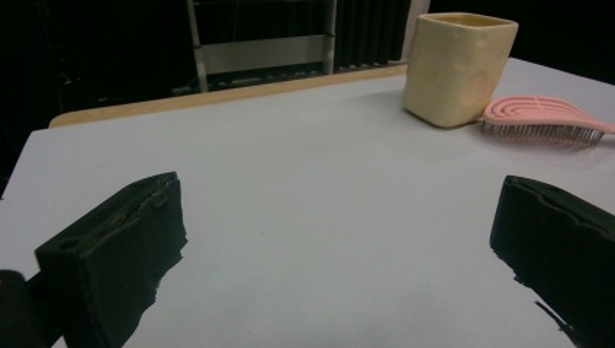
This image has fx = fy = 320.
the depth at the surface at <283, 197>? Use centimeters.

25.7 cm

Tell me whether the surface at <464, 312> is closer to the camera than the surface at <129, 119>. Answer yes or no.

Yes

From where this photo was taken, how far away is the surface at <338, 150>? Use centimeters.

32.2 cm

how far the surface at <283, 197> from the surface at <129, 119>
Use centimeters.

23.4 cm

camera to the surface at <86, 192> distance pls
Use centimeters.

25.7 cm

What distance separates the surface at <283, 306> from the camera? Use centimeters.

17.9 cm

